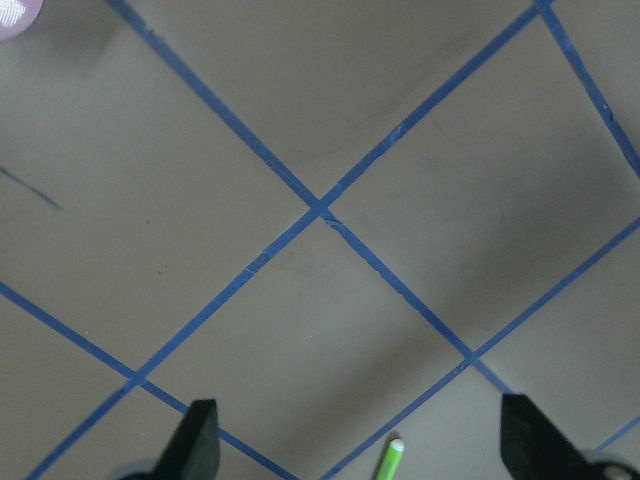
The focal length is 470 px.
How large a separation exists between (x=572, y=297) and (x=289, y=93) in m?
0.350

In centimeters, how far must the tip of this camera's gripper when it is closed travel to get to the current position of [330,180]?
25.9

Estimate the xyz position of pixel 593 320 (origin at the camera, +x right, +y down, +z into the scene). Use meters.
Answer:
(0.288, 0.085, 0.492)

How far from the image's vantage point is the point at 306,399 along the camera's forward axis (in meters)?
0.480

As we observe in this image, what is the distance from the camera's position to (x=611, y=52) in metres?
0.385

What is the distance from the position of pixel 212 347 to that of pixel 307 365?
0.095 metres

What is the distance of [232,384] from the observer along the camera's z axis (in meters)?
0.460

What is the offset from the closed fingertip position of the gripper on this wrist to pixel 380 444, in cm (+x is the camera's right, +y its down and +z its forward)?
(5.3, 17.0, 35.6)

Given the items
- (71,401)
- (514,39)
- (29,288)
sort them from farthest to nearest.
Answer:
(71,401)
(29,288)
(514,39)

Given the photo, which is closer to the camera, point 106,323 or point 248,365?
point 106,323

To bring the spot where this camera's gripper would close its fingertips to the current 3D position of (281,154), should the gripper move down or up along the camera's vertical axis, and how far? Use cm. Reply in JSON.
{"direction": "up", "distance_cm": 12.8}

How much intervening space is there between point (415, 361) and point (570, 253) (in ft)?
0.613

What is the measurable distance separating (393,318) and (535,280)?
0.483 ft

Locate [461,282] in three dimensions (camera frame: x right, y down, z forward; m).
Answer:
(0.135, 0.041, 0.451)

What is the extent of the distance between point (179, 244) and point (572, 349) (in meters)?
0.423

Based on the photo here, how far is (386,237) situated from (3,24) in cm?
32.8

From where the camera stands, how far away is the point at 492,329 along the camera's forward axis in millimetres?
478

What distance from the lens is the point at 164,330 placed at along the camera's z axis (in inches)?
16.83

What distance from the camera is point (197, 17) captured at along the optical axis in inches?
13.17

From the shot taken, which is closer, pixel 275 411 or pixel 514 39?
pixel 514 39

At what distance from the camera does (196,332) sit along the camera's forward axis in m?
0.433

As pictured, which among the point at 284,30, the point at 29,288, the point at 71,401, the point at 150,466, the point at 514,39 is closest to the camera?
the point at 284,30

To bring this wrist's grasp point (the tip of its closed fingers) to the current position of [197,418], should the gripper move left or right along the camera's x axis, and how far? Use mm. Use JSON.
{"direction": "left", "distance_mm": 47}

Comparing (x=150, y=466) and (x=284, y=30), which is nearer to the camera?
(x=284, y=30)

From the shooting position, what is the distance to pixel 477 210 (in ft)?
1.393

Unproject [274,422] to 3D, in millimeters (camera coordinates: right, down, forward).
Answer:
(-50, 190, 485)

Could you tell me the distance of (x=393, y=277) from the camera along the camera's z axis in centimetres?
43.9
